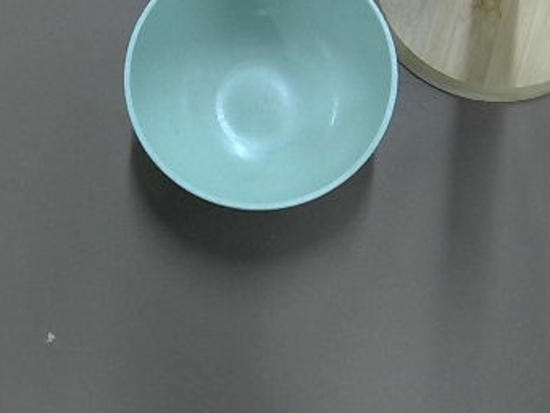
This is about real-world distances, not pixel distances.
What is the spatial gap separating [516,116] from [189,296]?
20.6 cm

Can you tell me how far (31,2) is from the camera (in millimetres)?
432

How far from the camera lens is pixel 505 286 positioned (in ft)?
1.332

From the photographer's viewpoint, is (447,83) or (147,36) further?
(447,83)

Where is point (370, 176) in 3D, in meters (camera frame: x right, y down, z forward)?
(0.053, -0.017, 0.415)

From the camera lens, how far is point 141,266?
412mm

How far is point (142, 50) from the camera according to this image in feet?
1.227

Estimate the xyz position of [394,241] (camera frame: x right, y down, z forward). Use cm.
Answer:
(6.5, 1.9, 41.0)

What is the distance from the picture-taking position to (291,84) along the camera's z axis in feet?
1.358

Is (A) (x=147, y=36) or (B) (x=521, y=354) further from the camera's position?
(B) (x=521, y=354)

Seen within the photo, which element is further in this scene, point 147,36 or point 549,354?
point 549,354

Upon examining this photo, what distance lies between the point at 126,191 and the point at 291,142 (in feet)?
0.316

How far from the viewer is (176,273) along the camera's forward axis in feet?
1.348

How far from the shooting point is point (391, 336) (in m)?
0.404

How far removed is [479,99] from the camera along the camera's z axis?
41.8cm

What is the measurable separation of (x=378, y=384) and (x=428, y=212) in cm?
9.7

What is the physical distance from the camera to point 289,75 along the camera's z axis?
0.414 metres

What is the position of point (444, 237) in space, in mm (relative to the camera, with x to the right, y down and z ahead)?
(92, 17, 410)

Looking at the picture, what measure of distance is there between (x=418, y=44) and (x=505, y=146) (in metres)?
0.074

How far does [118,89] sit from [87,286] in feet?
0.371

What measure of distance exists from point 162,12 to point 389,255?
177mm
